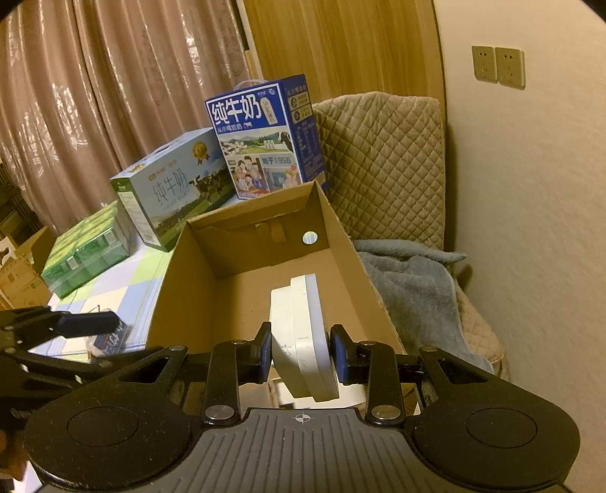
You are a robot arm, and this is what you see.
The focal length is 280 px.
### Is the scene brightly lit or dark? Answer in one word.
Bright

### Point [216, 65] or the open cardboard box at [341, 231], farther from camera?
point [216, 65]

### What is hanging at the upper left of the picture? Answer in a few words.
A shiny pinkish curtain

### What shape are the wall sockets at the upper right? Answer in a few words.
Square

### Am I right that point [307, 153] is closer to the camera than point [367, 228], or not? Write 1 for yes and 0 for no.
1

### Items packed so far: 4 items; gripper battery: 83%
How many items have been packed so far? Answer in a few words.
4 items

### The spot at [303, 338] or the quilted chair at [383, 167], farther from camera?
the quilted chair

